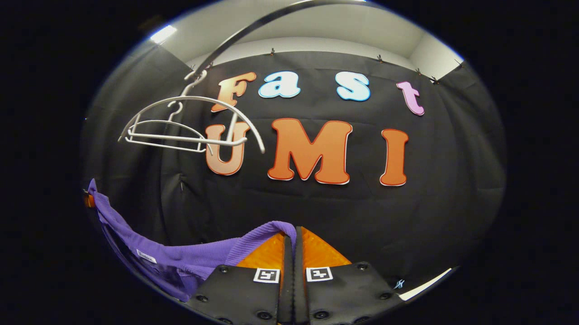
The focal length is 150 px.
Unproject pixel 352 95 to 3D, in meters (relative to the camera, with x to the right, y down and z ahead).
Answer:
(0.323, -0.418, 0.621)

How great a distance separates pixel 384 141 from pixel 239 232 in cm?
99.7

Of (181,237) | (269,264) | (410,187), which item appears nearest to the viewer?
(269,264)

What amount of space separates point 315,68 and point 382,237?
3.746 feet

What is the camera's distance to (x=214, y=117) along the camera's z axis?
755mm

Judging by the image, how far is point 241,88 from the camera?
29.05 inches

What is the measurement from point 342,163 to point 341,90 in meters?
0.441

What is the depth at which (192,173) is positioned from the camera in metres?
0.825

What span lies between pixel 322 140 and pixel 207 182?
2.426 feet

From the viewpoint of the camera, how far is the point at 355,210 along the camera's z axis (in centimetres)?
61.1

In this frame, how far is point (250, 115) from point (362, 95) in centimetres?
60.8

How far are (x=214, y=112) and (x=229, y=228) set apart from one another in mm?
846

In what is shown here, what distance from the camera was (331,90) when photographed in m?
0.643

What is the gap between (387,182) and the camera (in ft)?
1.918

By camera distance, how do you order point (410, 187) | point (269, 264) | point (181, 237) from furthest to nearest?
point (181, 237)
point (410, 187)
point (269, 264)

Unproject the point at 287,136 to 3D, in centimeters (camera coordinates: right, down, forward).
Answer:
(-1.6, -15.7, 67.2)

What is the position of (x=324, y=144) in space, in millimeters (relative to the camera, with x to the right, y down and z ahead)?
(154, -113, 640)

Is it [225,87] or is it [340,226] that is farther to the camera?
[225,87]

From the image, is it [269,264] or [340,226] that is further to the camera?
[340,226]

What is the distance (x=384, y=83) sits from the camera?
1.917ft

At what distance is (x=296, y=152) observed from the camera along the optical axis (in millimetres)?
664

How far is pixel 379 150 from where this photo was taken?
0.595 m

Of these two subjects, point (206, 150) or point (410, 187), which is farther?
point (206, 150)
